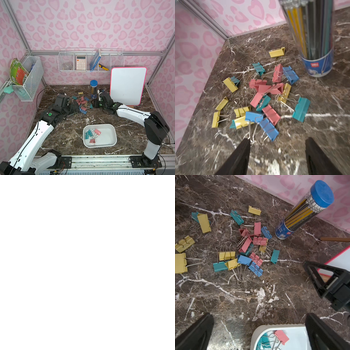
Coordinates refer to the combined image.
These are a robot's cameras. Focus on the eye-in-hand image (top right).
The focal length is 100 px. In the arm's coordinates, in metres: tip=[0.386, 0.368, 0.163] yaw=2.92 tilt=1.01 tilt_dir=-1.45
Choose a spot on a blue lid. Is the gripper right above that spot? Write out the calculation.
Blue lid: at (318, 66)
Spot straight below the gripper: (308, 142)
Error right in the picture ≈ 0.050 m
Error up in the picture ≈ 0.133 m
Picture right, in the arm's axes = (cos(yaw), sin(yaw)) = (cos(2.92), sin(2.92)) = (-0.976, 0.220)
Picture up, in the arm's axes = (-sin(yaw), cos(yaw)) = (-0.220, -0.976)
Move = error right × picture right + error up × picture up = 0.050 × (-0.976, 0.220) + 0.133 × (-0.220, -0.976) = (-0.078, -0.119) m
New position = tip + move = (0.386, 0.368) + (-0.078, -0.119) = (0.308, 0.249) m
Length of the move = √((-0.078)² + (-0.119)²) = 0.142 m
Lined up (within 0.02 m)? 0.142 ≥ 0.02, so no
